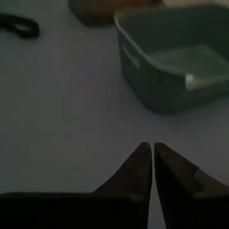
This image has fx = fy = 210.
The TCP, moving up or down in the tool frame to center on the teal basket at pixel x=196, y=64, needs to go 1.5 cm up.
The approach depth from the fingertips to the teal basket at pixel x=196, y=64 is about 26.3 cm.
The side of the gripper that the teal basket at pixel x=196, y=64 is on is the right.
